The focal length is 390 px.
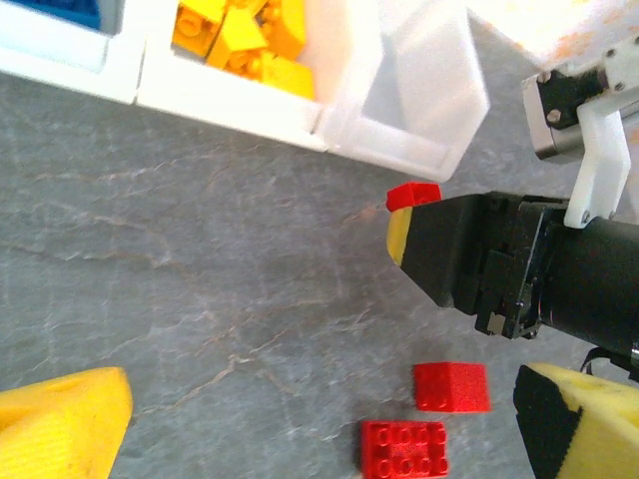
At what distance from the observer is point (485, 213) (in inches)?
7.62

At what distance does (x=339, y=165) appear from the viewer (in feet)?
1.00

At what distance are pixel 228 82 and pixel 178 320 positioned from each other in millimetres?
132

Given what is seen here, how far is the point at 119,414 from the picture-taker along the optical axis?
0.09 m

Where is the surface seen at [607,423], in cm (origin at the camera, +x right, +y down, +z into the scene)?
(4.8, 3.0, 6.4)

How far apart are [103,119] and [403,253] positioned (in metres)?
0.19

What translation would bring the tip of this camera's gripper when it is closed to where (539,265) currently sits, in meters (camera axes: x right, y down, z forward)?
(0.097, -0.024, 0.077)

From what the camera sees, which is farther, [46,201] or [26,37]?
[46,201]

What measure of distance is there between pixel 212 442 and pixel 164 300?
0.250 feet

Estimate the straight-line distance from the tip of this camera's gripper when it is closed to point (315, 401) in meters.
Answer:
0.15

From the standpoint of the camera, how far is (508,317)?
170 mm

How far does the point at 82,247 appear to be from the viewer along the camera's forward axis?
0.635 feet

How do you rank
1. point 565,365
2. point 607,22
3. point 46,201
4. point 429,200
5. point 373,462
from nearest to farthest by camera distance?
point 46,201 → point 373,462 → point 429,200 → point 565,365 → point 607,22

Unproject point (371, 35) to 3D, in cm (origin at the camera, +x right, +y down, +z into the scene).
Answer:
(3.6, -12.7, 24.2)

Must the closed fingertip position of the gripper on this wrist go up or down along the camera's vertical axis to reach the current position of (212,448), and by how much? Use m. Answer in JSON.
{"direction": "down", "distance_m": 0.071}

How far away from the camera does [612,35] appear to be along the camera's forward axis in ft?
1.93

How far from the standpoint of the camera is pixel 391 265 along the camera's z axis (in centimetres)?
30.3

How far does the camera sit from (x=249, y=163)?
26.1cm

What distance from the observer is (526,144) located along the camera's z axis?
49.5cm

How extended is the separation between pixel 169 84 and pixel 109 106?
0.154 feet

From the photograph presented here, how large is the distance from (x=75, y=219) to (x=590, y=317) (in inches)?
9.48

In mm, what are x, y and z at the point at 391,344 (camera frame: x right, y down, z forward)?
(55, 74, 279)

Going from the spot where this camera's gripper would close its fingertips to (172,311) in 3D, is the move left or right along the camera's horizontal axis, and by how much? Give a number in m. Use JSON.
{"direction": "left", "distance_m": 0.076}

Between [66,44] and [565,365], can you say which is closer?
[66,44]

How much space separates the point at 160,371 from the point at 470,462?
0.23 meters

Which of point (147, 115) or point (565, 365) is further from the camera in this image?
point (565, 365)

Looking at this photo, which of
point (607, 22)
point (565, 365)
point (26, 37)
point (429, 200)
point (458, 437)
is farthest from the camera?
point (607, 22)
